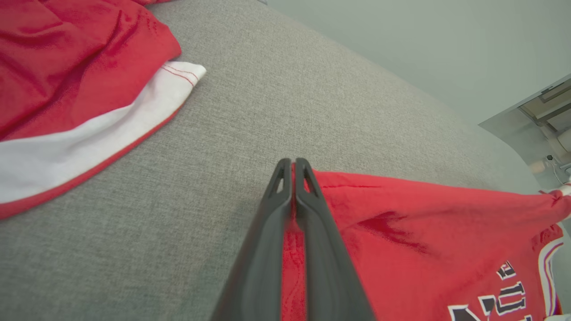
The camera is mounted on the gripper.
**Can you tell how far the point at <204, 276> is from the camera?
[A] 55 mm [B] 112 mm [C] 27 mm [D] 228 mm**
[B] 112 mm

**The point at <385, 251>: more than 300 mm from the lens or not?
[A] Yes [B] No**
[B] No

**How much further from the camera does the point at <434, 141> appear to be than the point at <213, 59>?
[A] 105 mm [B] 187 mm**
[A] 105 mm

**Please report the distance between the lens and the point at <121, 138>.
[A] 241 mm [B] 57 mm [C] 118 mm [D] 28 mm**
[C] 118 mm

